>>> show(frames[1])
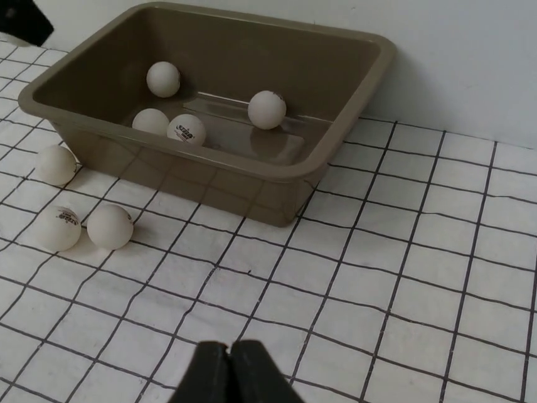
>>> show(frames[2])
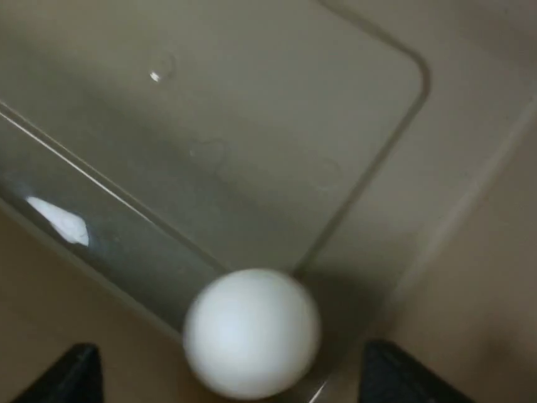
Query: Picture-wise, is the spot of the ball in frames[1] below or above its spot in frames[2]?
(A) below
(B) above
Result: B
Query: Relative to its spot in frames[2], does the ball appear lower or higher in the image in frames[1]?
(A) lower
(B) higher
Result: B
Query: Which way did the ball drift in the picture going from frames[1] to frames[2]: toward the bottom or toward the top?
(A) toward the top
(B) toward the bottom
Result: B
